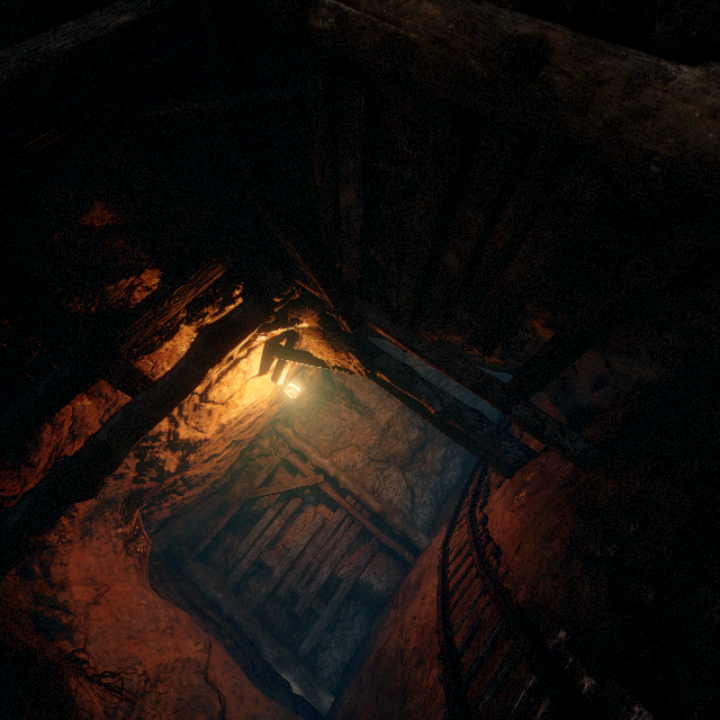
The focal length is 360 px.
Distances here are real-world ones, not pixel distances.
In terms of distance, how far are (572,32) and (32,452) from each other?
4.96 m

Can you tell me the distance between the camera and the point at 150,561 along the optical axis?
7207mm

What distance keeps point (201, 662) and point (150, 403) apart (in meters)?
4.35

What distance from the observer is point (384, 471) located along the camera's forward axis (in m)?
9.62

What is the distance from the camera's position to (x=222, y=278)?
4.23 metres

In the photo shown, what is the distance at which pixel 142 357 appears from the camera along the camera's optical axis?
416 centimetres

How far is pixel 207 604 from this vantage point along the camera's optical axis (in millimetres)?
7535

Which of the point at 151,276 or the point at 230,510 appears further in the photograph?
the point at 230,510

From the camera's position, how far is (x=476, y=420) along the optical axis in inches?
201

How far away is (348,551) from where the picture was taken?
27.4ft

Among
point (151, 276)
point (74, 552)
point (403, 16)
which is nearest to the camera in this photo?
point (403, 16)

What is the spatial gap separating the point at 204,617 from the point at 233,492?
2697 millimetres

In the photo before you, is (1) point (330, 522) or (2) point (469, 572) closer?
(2) point (469, 572)

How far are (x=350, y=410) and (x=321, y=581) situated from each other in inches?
157

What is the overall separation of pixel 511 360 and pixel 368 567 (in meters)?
6.20

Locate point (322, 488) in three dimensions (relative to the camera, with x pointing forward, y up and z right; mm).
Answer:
(8562, -3064, -896)

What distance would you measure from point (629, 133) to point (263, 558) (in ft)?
30.2

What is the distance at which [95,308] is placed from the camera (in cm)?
335

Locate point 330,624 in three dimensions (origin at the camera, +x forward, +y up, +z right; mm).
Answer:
(7629, -5614, -632)

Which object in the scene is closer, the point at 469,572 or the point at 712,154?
the point at 712,154

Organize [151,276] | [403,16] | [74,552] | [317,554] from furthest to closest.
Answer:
[317,554] → [74,552] → [151,276] → [403,16]

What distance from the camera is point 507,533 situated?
429 cm

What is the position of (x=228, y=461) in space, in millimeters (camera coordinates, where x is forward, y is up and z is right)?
(7973, -2255, -2903)
